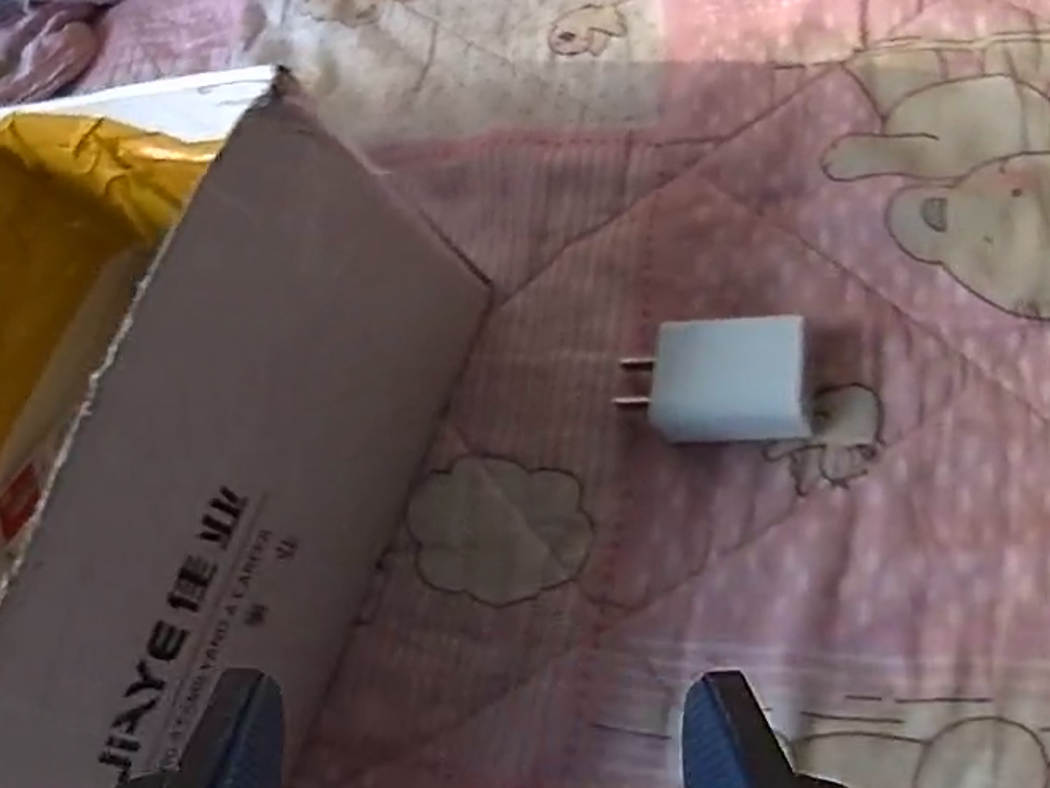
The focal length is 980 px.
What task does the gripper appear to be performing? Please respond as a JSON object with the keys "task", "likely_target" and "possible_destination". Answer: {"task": "probably picking up an object and placing it in a container", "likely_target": "white charger", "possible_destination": "open cardboard box"}
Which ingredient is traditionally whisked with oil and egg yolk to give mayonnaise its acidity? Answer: Vinegar or lemon juice
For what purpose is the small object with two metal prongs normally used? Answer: It is normally plugged into a wall outlet to supply power for charging electronic devices.
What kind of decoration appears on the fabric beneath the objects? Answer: The fabric is decorated with outlined cartoon animals and a scalloped, cloud-like shape.
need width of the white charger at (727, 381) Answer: Width-wise, the white charger at (727, 381) comes in at 1.3 in.
